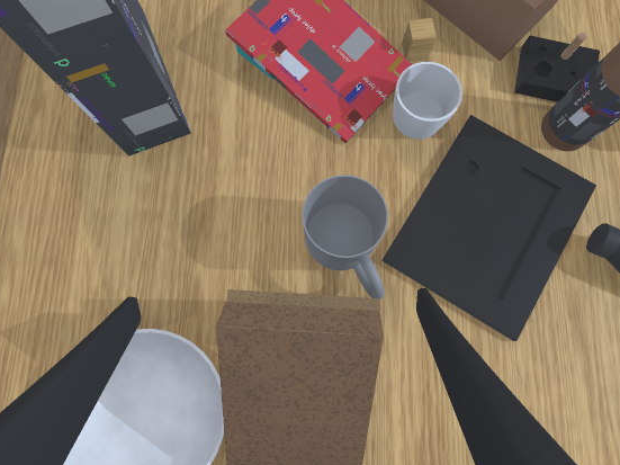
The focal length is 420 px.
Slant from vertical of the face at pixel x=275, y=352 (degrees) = 50
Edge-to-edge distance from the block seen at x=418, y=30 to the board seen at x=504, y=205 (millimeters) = 80
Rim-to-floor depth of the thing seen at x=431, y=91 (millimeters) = 40
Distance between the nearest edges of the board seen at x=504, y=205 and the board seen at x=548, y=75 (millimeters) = 54
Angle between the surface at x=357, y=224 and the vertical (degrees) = 90
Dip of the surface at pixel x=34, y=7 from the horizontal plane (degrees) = 90
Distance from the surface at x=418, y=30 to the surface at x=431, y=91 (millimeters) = 60
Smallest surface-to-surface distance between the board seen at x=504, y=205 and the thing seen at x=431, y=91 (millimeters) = 19
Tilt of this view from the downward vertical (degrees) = 15
